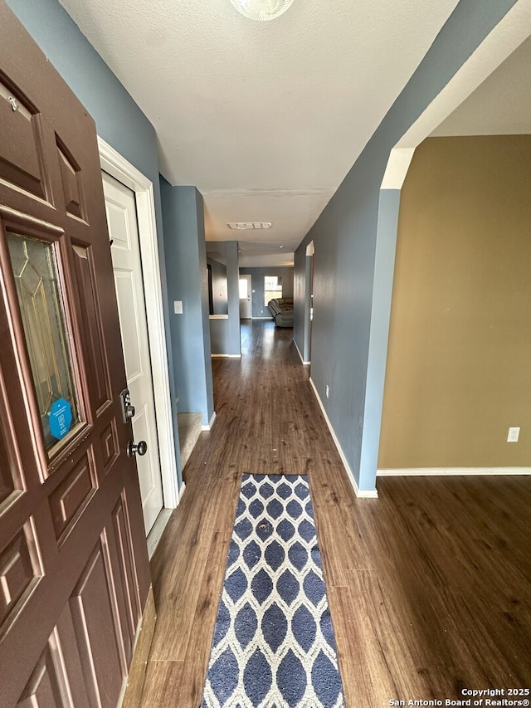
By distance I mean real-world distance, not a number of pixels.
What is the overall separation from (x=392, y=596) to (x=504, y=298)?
79.6 inches

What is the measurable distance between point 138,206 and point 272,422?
238 centimetres

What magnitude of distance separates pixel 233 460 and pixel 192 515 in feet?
2.16

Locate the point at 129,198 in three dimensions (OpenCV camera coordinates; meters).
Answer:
(-0.74, -0.84, 1.52)

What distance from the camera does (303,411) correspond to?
3.44 metres

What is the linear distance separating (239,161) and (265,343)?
550 cm

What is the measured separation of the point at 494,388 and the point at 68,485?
2.65m

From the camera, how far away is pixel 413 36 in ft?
3.42

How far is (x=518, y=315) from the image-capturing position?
202cm

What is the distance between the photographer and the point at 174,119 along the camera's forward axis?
1.54 m

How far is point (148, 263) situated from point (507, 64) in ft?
6.34

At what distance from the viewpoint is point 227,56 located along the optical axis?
114cm

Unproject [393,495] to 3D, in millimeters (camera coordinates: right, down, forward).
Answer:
(943, 1038, 2059)

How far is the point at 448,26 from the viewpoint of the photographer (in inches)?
38.2

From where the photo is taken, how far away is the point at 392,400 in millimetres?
2148

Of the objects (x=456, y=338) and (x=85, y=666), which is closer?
(x=85, y=666)

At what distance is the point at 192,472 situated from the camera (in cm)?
232

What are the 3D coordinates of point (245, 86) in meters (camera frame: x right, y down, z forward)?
(-0.09, -1.24, 1.30)

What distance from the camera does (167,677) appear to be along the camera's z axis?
3.53 feet

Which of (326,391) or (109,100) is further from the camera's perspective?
(326,391)

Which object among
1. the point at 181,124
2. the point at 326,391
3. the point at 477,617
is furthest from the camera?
the point at 326,391

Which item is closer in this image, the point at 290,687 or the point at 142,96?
the point at 290,687

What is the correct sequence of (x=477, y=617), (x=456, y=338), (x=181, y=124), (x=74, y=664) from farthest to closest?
(x=456, y=338) → (x=181, y=124) → (x=477, y=617) → (x=74, y=664)
